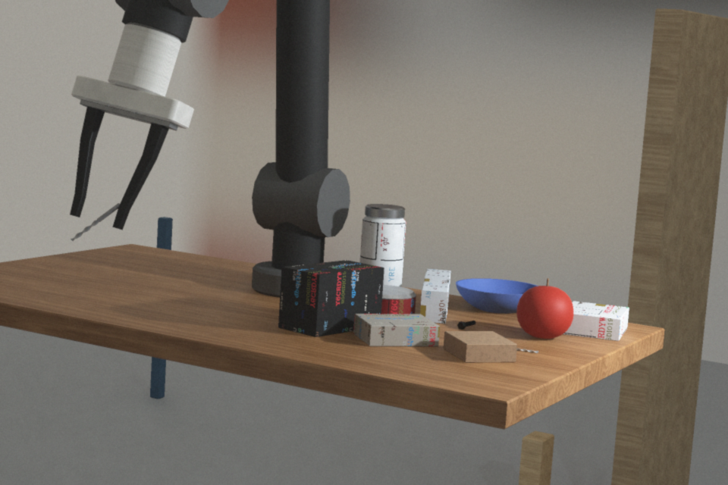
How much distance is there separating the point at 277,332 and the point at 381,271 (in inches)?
6.25

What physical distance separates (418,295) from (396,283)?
0.329 feet

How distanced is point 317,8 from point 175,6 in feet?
1.229

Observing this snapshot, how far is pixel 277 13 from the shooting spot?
190.1 cm

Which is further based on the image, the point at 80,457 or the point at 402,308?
the point at 80,457

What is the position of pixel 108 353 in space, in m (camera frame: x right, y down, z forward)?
(-1.036, 0.450, 5.627)

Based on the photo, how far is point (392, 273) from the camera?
1.926m

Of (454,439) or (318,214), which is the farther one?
(454,439)

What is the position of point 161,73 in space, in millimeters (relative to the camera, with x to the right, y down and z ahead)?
(-226, -188, 1549)

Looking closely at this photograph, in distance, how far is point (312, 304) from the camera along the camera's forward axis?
66.44 inches

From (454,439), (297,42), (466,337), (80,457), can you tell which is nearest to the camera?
(466,337)

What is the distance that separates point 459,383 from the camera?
1499 millimetres

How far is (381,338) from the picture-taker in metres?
1.658

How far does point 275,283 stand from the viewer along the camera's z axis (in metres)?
1.930

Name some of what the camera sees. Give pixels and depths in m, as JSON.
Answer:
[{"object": "box", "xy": [328, 296], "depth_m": 1.694}]

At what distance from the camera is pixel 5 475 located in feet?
13.202

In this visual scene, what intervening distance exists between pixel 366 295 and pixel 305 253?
0.223 metres

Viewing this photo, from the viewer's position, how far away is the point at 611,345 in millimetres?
1754
